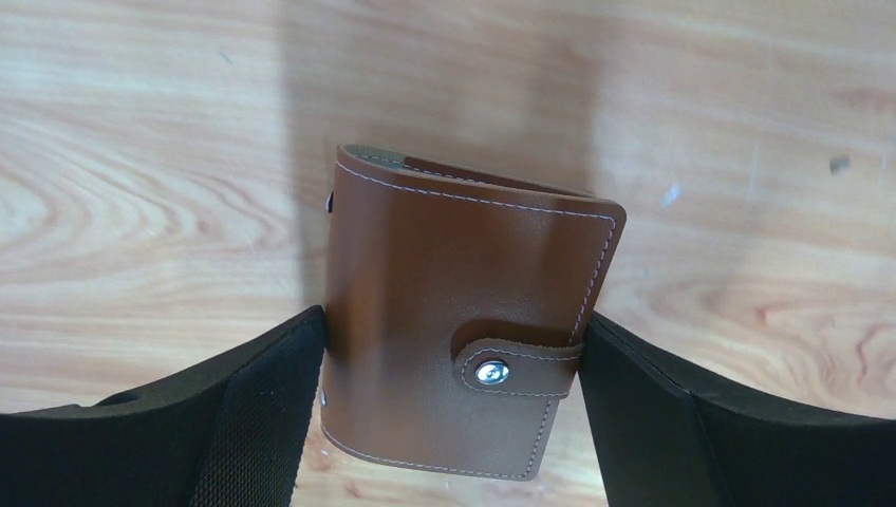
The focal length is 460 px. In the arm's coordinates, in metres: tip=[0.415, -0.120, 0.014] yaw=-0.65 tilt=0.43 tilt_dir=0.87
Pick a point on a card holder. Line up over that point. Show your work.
Card holder: at (471, 250)
Where the gripper would land: (453, 314)
Gap right in the picture: about 0.005 m
Gap up in the picture: about 0.035 m
Picture right, in the arm's axes = (cos(yaw), sin(yaw)) = (cos(-0.65), sin(-0.65)) = (0.796, -0.605)
Picture up, in the arm's axes = (-sin(yaw), cos(yaw)) = (0.605, 0.796)
Move = gap right * picture right + gap up * picture up = 0.005 * (0.796, -0.605) + 0.035 * (0.605, 0.796) = (0.025, 0.025) m
Target = tip + move = (0.415, -0.120) + (0.025, 0.025) = (0.440, -0.095) m
Length of the move = sqrt(0.025^2 + 0.025^2) = 0.035 m
Lined up already (within 0.02 m)? 0.035 >= 0.02, so no
